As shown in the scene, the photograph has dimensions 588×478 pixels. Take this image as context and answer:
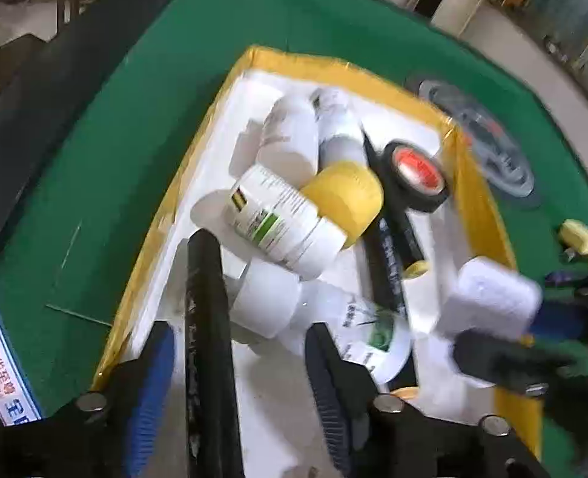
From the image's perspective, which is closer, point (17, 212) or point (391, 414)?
point (391, 414)

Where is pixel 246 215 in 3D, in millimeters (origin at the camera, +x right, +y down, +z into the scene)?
(-21, -10, 163)

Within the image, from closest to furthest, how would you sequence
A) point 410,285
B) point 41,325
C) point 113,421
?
point 113,421 < point 41,325 < point 410,285

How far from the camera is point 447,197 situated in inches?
10.41

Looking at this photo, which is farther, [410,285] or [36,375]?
[410,285]

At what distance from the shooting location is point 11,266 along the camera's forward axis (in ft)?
0.425

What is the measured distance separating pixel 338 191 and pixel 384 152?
99mm

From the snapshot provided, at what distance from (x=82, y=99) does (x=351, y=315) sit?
199mm

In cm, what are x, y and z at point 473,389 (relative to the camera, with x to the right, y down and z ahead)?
(10.8, 8.6, 18.7)

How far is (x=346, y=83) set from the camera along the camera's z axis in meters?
0.263

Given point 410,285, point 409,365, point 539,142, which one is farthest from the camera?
point 539,142

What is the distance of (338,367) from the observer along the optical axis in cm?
9.6

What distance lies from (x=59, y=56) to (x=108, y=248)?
0.170 m

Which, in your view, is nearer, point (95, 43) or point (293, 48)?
point (95, 43)

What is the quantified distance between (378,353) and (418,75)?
40.6 centimetres

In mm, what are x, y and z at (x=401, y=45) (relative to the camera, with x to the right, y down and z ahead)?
(170, -285, 489)

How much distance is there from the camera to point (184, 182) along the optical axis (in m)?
0.161

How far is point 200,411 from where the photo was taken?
0.313 feet

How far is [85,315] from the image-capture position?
13.5 cm

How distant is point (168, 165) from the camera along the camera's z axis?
0.641ft

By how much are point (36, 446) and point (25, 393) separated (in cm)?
7.5

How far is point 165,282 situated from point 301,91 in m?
0.175

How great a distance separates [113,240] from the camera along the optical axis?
158 millimetres
